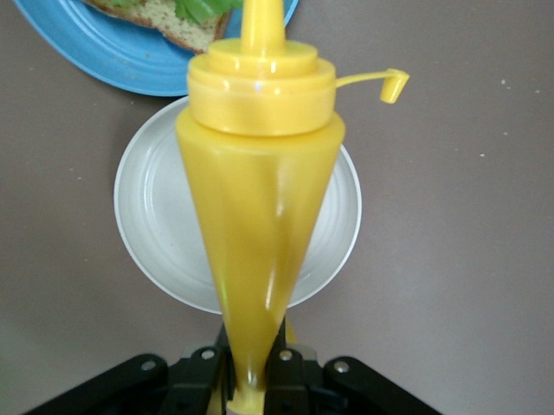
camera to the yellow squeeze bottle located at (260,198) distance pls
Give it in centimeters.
About 9.0 centimeters
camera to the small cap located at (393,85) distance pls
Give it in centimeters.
About 26.3 centimeters
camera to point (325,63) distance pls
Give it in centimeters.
About 16.6 centimeters
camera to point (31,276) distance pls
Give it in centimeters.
About 32.1 centimeters
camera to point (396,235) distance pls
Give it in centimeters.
About 31.3 centimeters
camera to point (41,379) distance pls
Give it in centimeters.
About 37.1 centimeters
